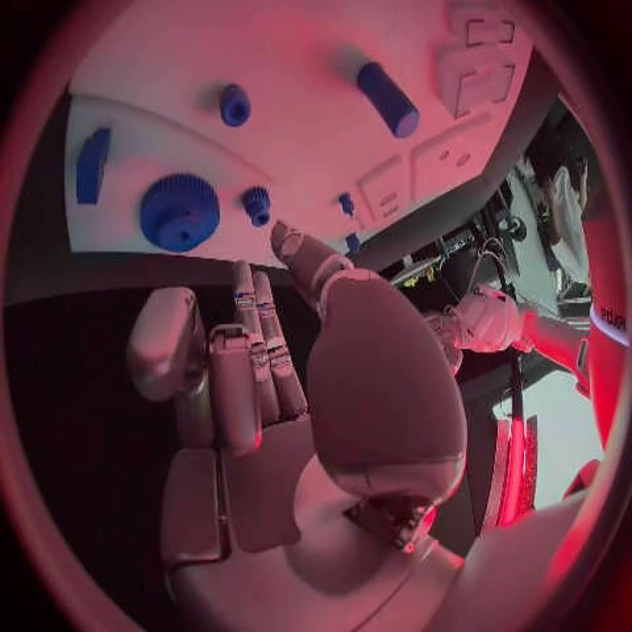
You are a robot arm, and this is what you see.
How far away does the blue gear seen at (179,212) sit from the point where this was shot in cm? Digits only. 9.1
